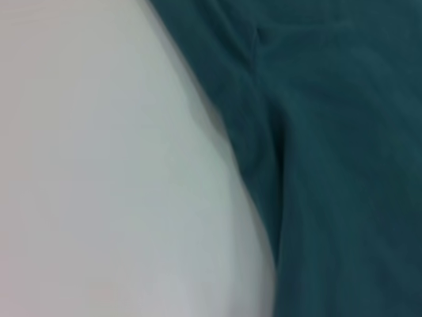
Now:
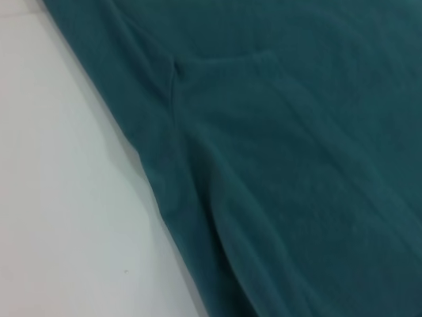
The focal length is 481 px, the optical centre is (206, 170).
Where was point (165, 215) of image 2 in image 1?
[244, 170]
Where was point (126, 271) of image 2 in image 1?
[206, 218]
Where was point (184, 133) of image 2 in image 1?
[265, 94]
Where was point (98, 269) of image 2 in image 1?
[180, 214]
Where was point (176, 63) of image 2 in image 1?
[258, 27]
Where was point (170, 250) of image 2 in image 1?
[248, 203]
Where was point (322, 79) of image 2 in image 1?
[403, 52]
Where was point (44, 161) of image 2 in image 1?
[132, 110]
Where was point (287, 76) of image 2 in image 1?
[367, 47]
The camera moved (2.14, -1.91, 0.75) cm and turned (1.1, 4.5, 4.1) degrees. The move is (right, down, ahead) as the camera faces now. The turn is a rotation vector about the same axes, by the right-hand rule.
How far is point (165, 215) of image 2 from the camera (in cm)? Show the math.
In image 1: (244, 170)
Lens distortion: small
Corrected for the turn = (244, 170) rotated by (-1.1, -4.5, -4.1) degrees = (206, 178)
Disparity in x = 206 - 165 = 41 px
Pixels from centre = 206 - 206 = 0 px
Depth = (focal length · move right - pixels from centre · move ahead) / disparity = (481 · 2.14 - 0 · 0.75) / 41 = (1029.34 - 0) / 41 = 1029.34 / 41 = 25.1 cm
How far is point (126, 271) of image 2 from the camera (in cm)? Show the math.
In image 1: (206, 218)
Lens distortion: small
Corrected for the turn = (206, 218) rotated by (-1.1, -4.5, -4.1) degrees = (172, 229)
Disparity in x = 172 - 126 = 46 px
Pixels from centre = 172 - 206 = -34 px
Depth = (focal length · move right - pixels from centre · move ahead) / disparity = (481 · 2.14 - (-34) · 0.75) / 46 = (1029.34 - (-25.5)) / 46 = 1054.84 / 46 = 22.9 cm
